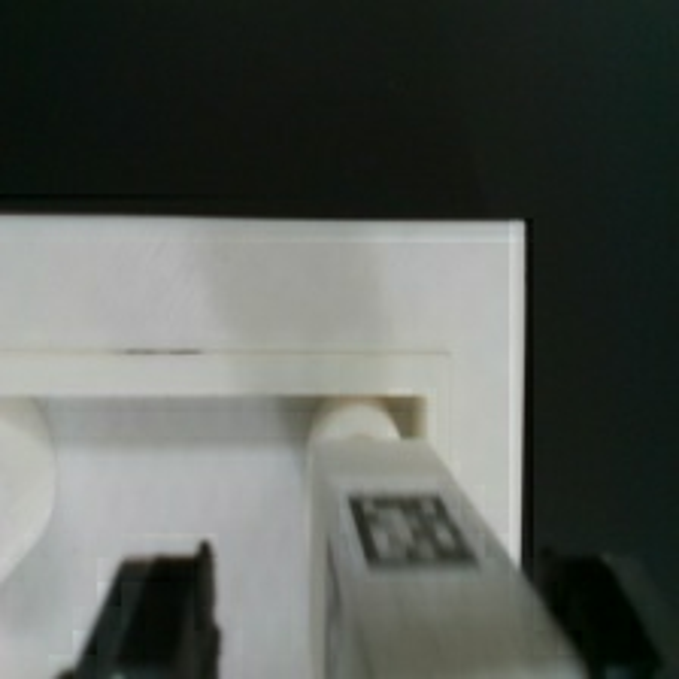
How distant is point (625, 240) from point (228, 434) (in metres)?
0.135

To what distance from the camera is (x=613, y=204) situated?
6.22 inches

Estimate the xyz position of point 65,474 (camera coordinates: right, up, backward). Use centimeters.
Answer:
(-8.9, -2.5, -15.4)

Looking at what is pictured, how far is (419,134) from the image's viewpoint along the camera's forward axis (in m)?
0.155

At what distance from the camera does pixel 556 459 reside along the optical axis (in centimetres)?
16.3

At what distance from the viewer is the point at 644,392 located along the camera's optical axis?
162 mm

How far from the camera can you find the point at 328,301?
5.07 inches

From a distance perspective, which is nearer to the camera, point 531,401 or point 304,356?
point 304,356

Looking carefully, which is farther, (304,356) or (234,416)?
(234,416)

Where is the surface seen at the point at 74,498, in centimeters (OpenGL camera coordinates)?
(-8.7, -3.0, -15.5)

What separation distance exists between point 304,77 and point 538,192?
0.259 feet

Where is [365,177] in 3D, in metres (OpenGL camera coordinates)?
(0.007, 0.029, -0.156)

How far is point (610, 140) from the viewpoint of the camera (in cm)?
15.7

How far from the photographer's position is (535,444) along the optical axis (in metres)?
0.162

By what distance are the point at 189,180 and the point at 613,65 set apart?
0.454 feet

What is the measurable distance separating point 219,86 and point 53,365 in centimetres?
6.7

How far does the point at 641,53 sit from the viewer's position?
6.11 inches

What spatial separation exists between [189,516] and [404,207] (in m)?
0.090

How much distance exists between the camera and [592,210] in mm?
158

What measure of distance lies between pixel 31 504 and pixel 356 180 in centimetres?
11.5
